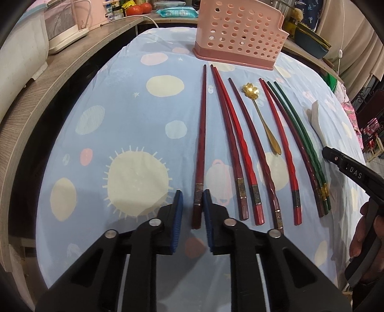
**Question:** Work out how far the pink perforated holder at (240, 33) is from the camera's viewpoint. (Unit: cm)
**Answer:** 18.0 centimetres.

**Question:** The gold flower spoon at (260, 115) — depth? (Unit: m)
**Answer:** 0.180 metres.

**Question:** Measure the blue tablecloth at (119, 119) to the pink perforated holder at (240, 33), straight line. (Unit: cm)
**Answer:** 24.0 centimetres.

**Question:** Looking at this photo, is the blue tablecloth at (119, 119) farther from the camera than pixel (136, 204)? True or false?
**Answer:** True.

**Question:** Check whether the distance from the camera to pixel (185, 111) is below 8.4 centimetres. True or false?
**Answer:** False.

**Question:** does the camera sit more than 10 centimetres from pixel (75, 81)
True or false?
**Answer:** True.

